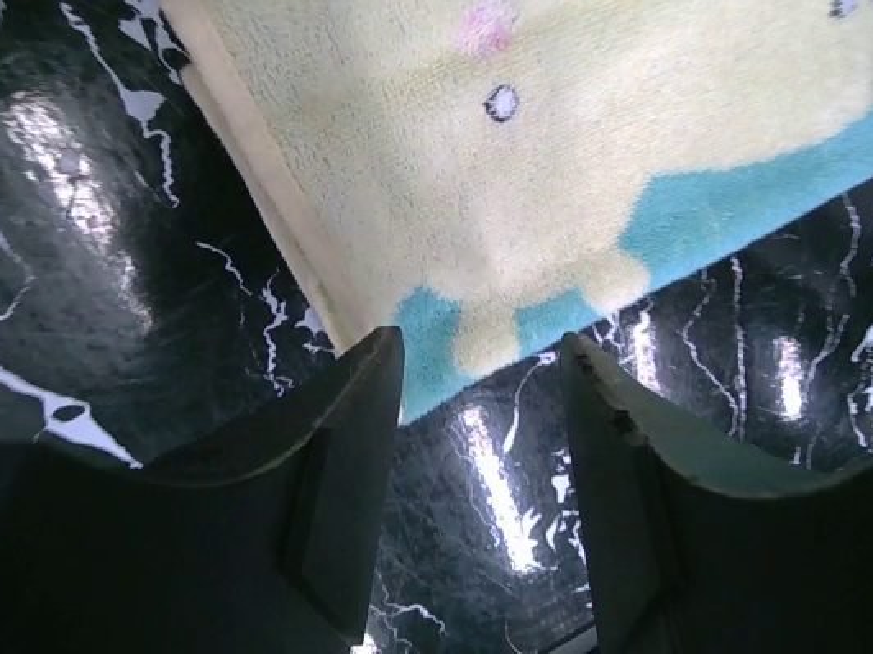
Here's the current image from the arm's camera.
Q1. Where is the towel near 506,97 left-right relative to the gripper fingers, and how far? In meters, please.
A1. Right 0.006 m

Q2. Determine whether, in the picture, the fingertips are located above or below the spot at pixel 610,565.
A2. Above

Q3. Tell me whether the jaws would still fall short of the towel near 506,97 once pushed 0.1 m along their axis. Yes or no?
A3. No

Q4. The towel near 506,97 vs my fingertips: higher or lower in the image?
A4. Higher

